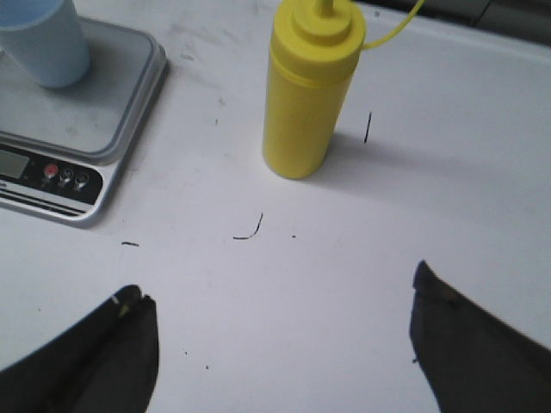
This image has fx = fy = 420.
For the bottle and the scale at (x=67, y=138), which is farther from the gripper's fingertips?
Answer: The scale.
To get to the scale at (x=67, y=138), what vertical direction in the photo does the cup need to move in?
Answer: Down.
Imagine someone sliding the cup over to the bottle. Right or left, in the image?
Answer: Right.
